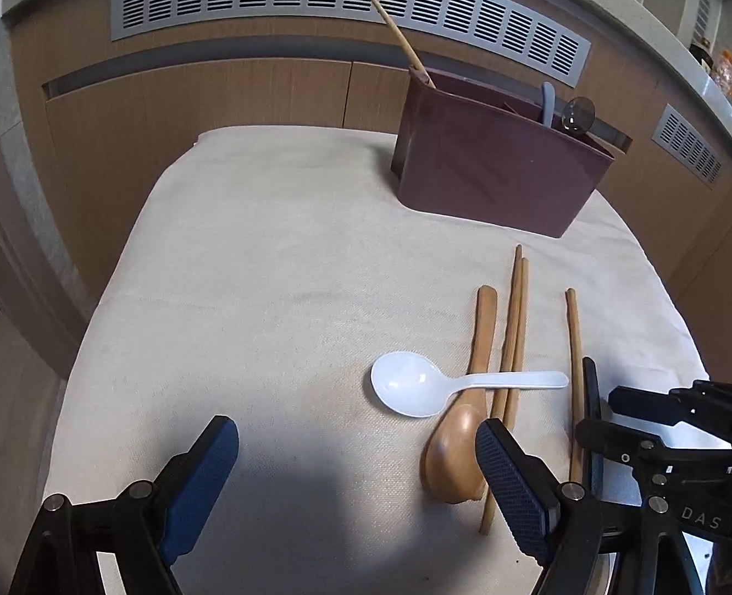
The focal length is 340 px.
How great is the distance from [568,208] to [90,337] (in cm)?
38.8

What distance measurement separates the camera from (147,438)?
12.3 cm

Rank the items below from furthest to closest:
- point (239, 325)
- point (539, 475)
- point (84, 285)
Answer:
point (84, 285)
point (239, 325)
point (539, 475)

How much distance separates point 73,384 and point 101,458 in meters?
0.053

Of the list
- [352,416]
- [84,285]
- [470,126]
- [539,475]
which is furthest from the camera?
[84,285]

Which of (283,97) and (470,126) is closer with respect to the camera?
(470,126)

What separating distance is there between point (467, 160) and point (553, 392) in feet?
0.570

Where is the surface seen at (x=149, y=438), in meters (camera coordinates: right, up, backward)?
(-0.101, -0.064, -0.123)

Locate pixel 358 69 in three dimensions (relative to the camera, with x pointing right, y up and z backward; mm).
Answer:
(-7, 266, -328)

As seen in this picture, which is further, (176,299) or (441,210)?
(441,210)

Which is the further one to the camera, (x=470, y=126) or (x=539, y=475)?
(x=470, y=126)

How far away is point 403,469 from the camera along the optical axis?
0.448ft

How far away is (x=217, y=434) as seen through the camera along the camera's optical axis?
9.2 cm

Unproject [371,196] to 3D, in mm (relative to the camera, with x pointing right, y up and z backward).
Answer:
(5, 85, -276)

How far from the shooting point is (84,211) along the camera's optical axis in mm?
403

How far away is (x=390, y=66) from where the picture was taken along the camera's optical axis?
0.332 metres

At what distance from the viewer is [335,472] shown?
0.431 ft

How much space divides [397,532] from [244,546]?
6.4 cm

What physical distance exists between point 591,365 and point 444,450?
13.4 centimetres

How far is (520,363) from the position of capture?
18.5cm

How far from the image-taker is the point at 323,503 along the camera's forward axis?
0.121 metres

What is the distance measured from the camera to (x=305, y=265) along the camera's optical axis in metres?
0.210

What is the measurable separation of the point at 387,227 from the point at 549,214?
6.20 inches
